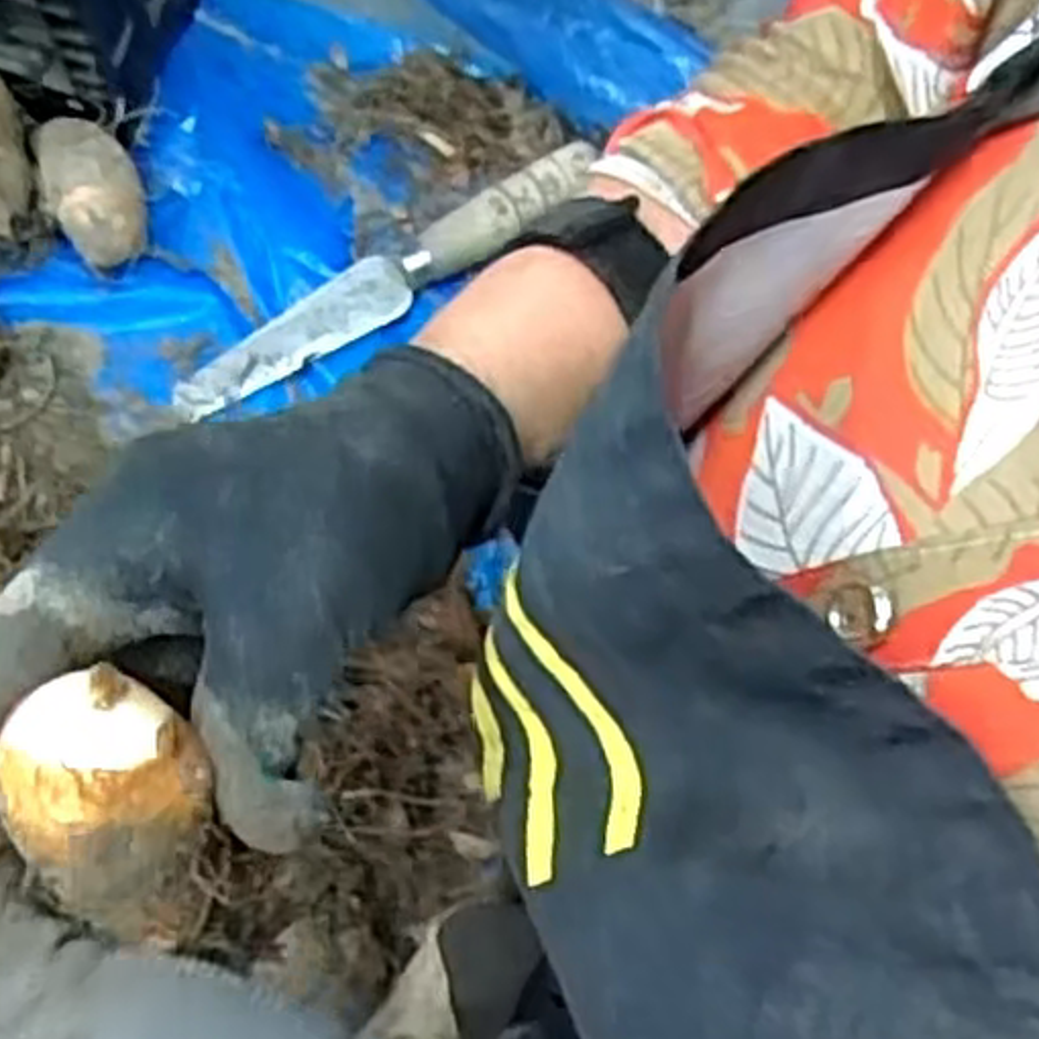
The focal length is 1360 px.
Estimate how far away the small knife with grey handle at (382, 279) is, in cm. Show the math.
Edge pixels: (172, 408), (593, 162)
Actual size ≈ 19.7 cm
Apparent size = sqrt((593 - 172)^2 + (408 - 162)^2) = 488 px
Depth = focal length * actual size / apparent size = 1360 * 19.7 / 488 = 54.9 cm
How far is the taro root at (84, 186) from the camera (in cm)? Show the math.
Edge pixels: (50, 119), (130, 265)
Actual size ≈ 6.7 cm
Apparent size = sqrt((130 - 50)^2 + (265 - 119)^2) = 166 px
Depth = focal length * actual size / apparent size = 1360 * 6.7 / 166 = 54.9 cm
